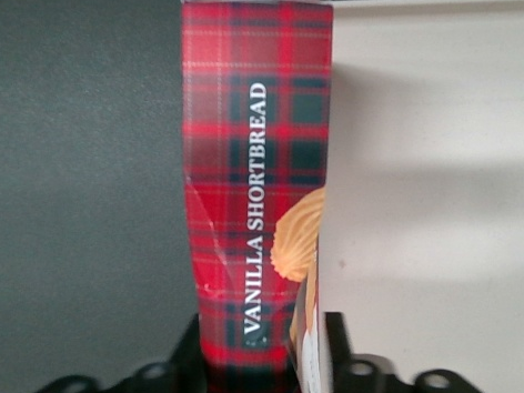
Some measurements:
The estimated depth of the tartan vanilla shortbread box at column 258, row 185 from the camera is 0.116 meters.
In the tool frame, the up-or-down offset from the tool line to the tartan vanilla shortbread box at column 258, row 185 is 0.061 meters up.
